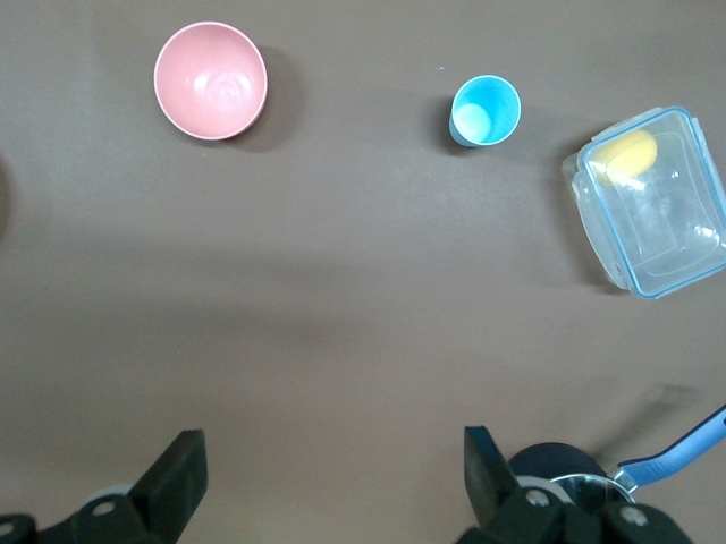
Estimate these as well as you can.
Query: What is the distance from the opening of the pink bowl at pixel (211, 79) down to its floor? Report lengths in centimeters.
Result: about 3.4 centimeters
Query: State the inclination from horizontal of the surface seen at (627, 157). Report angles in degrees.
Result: about 9°
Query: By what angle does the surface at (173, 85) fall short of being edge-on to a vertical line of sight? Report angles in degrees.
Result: about 46°
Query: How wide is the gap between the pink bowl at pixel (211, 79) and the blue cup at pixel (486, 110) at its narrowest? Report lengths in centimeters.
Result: about 22.4 centimeters
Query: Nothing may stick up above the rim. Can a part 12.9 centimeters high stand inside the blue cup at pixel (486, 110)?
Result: no
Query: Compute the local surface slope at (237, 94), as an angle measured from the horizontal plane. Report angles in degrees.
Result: about 5°
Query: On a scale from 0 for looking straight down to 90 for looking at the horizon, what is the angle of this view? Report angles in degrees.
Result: about 7°
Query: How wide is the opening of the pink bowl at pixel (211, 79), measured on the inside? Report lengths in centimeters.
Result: about 12.4 centimeters
